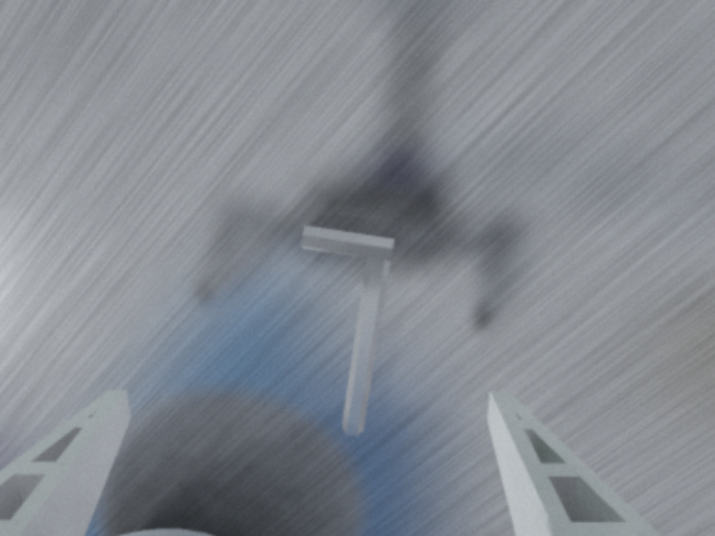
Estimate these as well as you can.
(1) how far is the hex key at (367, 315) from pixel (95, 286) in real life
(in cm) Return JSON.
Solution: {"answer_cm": 7.9}
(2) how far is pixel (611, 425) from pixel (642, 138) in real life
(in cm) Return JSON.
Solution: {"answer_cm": 8.2}
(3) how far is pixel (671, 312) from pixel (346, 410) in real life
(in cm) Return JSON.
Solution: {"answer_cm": 9.2}
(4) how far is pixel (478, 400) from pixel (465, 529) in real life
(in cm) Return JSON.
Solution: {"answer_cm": 4.8}
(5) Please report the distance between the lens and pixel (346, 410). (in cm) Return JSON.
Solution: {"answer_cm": 18.9}
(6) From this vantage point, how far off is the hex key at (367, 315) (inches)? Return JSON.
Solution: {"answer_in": 6.9}
